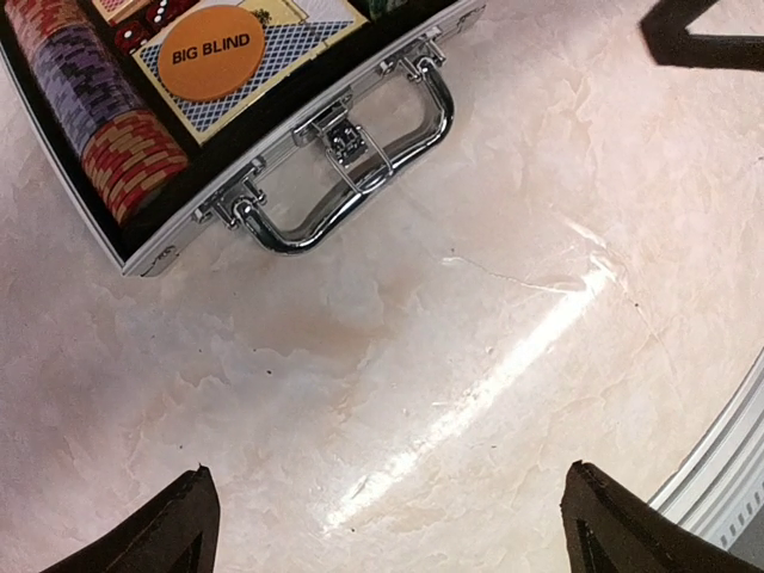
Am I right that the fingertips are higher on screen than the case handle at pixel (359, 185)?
No.
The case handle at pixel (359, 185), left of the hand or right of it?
It's left for the case handle at pixel (359, 185).
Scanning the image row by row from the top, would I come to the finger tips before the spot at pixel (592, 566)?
Yes.
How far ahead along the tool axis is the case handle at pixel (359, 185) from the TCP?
Looks like 11.1 cm.
